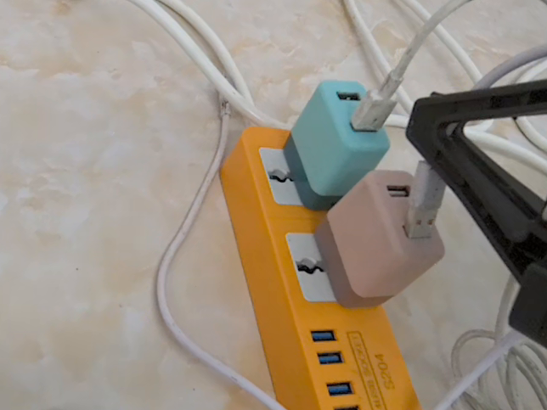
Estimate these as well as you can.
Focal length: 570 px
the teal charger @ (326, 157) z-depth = 26 cm
